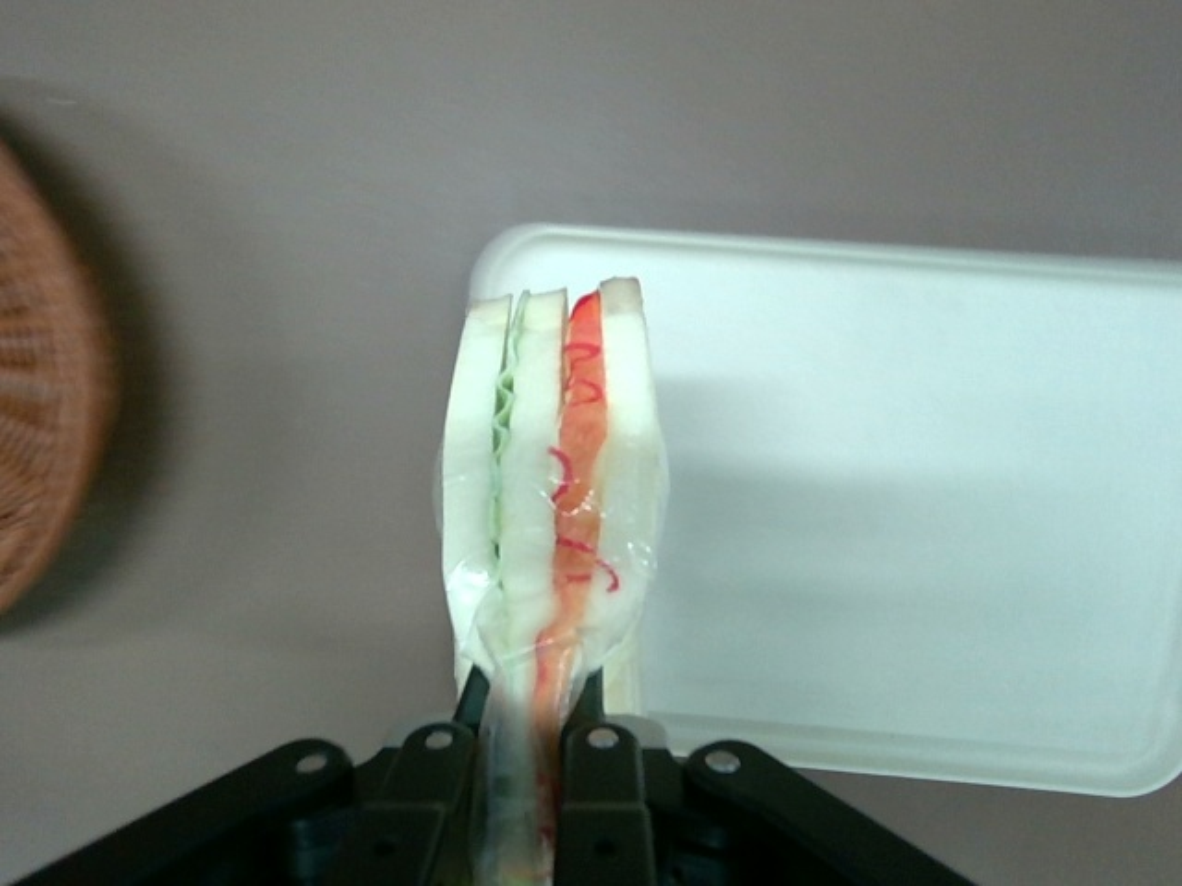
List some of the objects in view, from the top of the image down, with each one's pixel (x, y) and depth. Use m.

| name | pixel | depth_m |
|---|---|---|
| brown wicker basket | [56, 377] | 0.344 |
| white plastic tray | [924, 517] | 0.356 |

